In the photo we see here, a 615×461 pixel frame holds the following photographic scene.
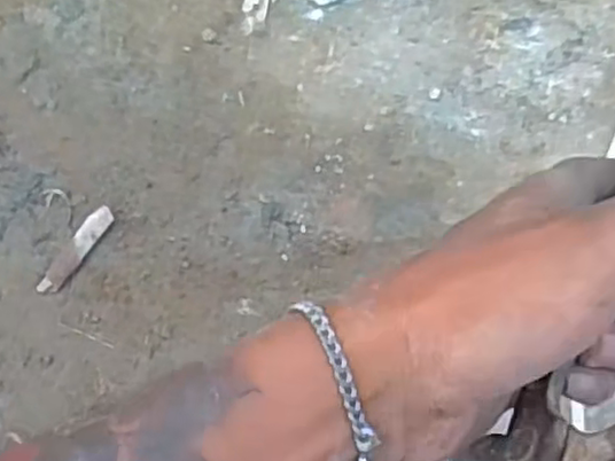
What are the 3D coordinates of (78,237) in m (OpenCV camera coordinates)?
(-0.189, 0.007, 0.634)

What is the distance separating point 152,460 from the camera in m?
0.171

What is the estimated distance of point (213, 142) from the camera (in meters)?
0.698

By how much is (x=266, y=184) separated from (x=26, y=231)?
0.676 ft

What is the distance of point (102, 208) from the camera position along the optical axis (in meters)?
0.647

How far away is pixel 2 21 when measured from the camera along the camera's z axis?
726 mm

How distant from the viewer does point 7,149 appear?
0.672m

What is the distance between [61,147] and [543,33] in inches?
17.57

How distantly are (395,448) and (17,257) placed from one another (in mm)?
502

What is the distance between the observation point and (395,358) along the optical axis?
187 mm

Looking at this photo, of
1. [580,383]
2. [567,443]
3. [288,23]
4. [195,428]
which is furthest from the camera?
[288,23]

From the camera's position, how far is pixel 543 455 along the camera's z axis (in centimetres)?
21.8

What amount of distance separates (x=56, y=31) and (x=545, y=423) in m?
0.632

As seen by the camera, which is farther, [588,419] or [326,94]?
[326,94]

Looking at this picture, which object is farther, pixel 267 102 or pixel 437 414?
pixel 267 102

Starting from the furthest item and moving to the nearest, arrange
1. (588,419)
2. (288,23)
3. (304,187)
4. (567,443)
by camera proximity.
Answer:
1. (288,23)
2. (304,187)
3. (588,419)
4. (567,443)

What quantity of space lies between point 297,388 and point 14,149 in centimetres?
56.3

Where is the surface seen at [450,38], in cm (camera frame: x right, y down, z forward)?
(13.3, -17.8, 74.6)

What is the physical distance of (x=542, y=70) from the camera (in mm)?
717

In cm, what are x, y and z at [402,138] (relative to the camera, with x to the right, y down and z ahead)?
(8.3, -8.0, 69.4)

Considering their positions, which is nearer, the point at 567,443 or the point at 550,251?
the point at 550,251

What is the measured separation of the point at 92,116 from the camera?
69.6 cm

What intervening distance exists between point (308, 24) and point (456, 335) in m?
0.616
